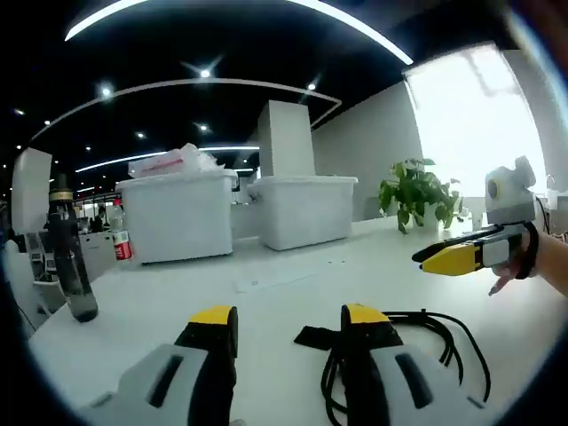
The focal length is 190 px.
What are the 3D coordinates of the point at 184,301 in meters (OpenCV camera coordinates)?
(-0.198, 0.158, 0.284)

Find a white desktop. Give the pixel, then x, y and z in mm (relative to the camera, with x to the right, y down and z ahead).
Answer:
(293, 266), at (8, 127, 467)

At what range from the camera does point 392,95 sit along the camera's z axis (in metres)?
2.076

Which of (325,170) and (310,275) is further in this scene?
(325,170)

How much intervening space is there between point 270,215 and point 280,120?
2663 mm

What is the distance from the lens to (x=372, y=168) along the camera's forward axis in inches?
108.64

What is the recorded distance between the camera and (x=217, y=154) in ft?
15.685

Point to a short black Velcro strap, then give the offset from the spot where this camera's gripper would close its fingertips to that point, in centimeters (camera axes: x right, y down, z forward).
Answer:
(315, 336), offset (3.3, 9.6, 7.0)

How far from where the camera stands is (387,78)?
2048 millimetres

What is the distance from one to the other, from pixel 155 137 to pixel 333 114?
13.249 feet

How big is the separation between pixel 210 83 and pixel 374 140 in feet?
9.284

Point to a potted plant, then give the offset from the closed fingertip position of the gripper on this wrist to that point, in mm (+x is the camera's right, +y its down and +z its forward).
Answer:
[417,195], offset (531, -137, 522)

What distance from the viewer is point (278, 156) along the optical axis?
2.772m

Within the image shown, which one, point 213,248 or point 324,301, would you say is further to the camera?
point 213,248

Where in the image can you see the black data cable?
[444,333]

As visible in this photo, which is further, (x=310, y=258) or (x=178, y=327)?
(x=310, y=258)

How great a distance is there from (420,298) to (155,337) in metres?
0.399

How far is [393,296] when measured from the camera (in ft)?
0.840

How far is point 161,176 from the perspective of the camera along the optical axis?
1.498 feet

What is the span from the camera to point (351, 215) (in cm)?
74.1

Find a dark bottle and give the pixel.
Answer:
(69, 253)

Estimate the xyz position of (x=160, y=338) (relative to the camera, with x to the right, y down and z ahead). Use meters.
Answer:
(-0.176, 0.165, 0.167)
